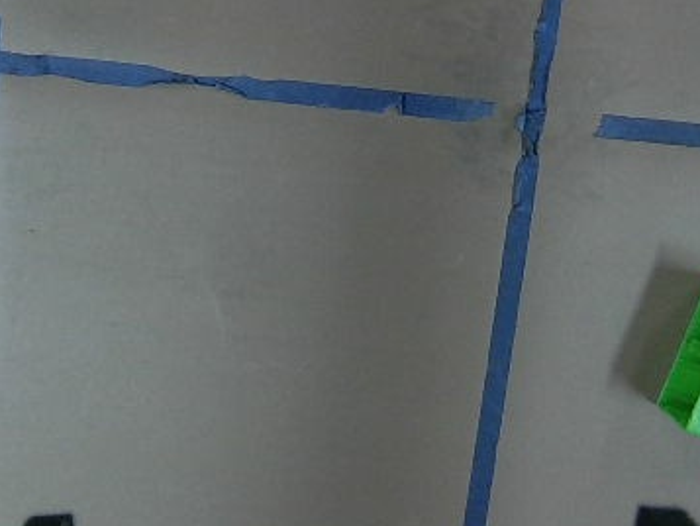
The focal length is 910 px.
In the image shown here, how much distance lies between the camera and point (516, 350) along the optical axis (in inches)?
16.50

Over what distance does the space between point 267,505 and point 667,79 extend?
0.854 feet

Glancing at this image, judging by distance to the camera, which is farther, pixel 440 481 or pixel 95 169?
pixel 440 481

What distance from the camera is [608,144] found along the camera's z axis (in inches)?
15.83

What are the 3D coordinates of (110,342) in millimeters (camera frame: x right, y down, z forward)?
(-108, 36, 410)

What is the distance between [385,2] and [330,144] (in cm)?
6.5

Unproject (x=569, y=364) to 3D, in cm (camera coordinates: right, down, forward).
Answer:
(9.8, 4.5, 42.1)

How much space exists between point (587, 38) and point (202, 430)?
0.243 metres

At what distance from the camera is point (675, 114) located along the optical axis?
15.79 inches

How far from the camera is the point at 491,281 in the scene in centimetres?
41.2

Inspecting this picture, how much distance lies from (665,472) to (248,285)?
20.8cm

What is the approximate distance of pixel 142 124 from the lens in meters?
0.391

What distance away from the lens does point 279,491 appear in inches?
16.86

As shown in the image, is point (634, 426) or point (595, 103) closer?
point (595, 103)

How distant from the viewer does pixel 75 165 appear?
0.393 metres

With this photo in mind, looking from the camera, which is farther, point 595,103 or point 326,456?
point 326,456

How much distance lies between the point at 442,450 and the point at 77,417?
0.550 feet

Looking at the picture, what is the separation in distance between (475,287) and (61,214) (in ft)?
0.613

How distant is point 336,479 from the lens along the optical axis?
42.8 cm

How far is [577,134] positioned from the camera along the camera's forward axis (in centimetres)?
40.1

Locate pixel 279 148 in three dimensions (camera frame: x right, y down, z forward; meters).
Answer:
(-0.031, -0.050, 0.396)
